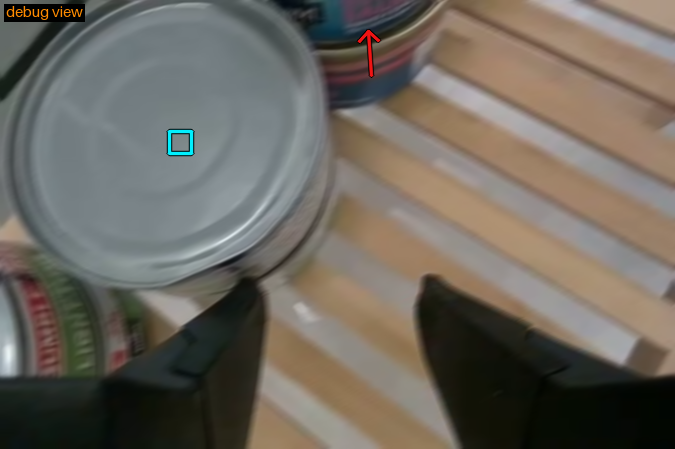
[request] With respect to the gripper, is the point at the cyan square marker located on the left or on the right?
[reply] left
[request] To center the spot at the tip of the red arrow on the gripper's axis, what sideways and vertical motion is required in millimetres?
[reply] right by 9 / up by 70
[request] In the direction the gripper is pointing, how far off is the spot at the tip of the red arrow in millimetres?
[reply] 36
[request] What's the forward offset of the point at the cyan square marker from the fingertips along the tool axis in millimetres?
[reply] 12
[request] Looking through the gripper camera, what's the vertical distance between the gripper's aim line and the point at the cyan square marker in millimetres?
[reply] up by 40
